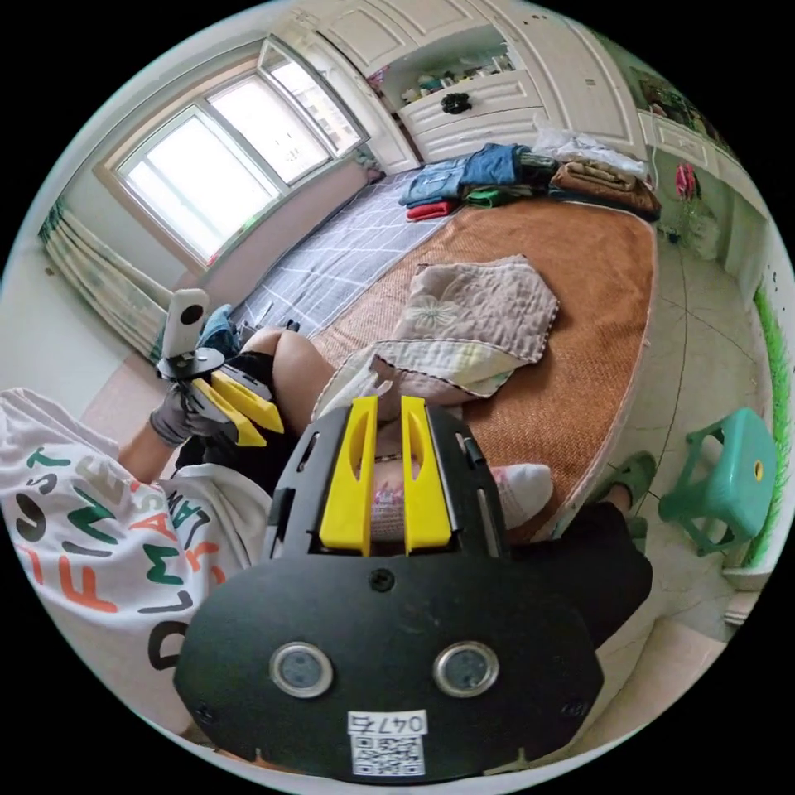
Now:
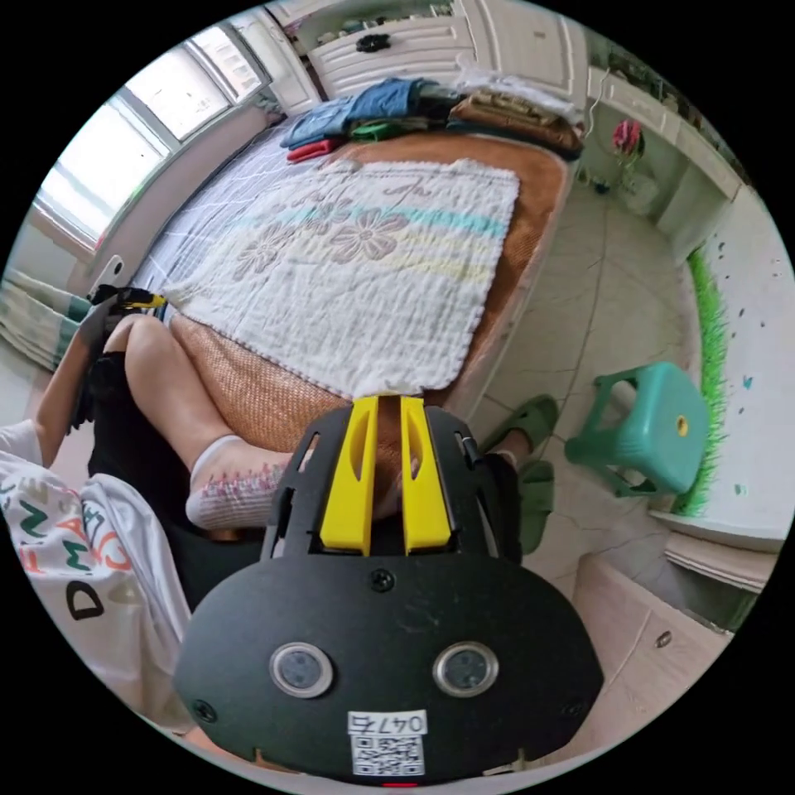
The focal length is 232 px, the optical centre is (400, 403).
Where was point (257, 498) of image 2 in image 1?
hidden
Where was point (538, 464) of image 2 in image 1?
[635, 521]
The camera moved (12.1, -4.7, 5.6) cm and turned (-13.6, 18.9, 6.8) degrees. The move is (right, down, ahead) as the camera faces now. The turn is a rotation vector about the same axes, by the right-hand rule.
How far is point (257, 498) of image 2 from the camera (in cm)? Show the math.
In image 1: hidden, so can't triangulate
Depth: about 19.7 cm
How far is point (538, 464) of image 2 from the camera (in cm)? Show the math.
In image 1: (635, 521)
Lens distortion: too large to triangulate
Depth: about 64.2 cm
